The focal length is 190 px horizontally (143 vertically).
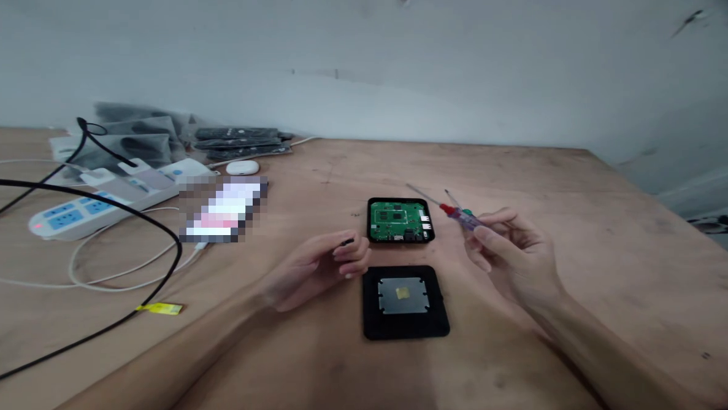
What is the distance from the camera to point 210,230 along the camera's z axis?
0.346 meters

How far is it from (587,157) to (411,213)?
1.940 feet

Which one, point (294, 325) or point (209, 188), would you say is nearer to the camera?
point (294, 325)

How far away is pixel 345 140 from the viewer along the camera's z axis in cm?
50.5

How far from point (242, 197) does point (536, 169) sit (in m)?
0.677

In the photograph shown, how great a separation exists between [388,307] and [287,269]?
0.146m

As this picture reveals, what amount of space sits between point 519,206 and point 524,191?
0.062 metres

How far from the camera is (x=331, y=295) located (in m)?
0.267

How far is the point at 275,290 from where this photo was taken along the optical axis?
20.0 centimetres

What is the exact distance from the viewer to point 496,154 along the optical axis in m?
0.495

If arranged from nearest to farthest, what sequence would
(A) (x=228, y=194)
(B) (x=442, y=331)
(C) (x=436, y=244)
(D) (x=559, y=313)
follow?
1. (D) (x=559, y=313)
2. (B) (x=442, y=331)
3. (C) (x=436, y=244)
4. (A) (x=228, y=194)

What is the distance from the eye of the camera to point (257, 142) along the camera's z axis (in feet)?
1.405

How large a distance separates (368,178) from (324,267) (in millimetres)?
256

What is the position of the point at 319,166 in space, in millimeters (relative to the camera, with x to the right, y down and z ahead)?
(-99, -114, 440)

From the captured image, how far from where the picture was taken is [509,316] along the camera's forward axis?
0.245 m

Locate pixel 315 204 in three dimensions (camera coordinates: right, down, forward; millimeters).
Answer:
(-88, 0, 362)

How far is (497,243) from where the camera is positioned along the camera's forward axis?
0.183 meters

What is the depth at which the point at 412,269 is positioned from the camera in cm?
28.4

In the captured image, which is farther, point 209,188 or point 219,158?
point 219,158

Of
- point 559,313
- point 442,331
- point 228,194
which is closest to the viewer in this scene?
point 559,313

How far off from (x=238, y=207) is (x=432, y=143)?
49.6 centimetres

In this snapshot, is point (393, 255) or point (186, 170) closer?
point (393, 255)

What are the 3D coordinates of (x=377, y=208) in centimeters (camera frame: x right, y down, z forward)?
(2.7, 0.7, 35.6)
